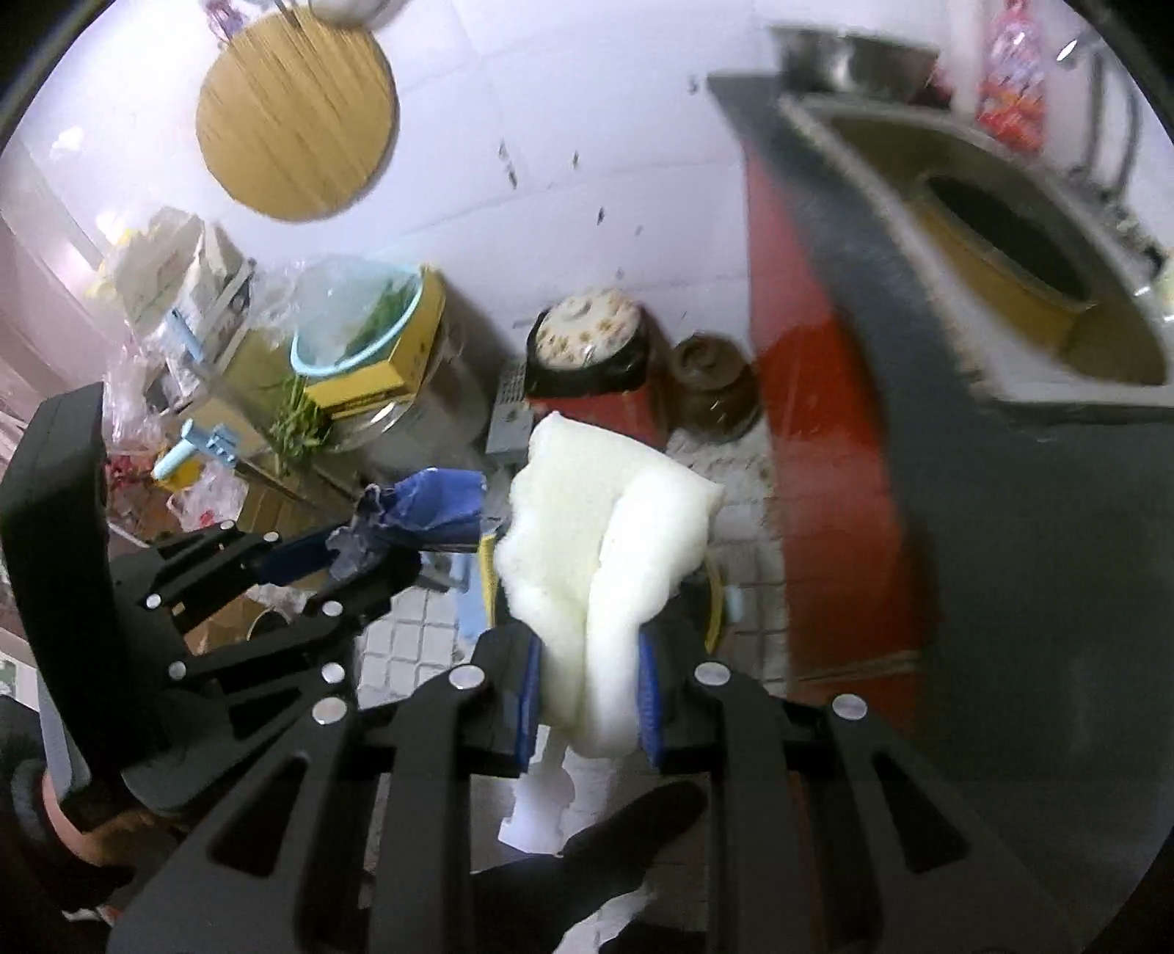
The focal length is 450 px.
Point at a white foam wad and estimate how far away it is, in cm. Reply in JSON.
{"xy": [601, 558], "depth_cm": 11.4}
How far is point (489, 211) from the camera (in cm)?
77.3
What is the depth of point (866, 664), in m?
0.305
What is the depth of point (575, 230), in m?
0.810
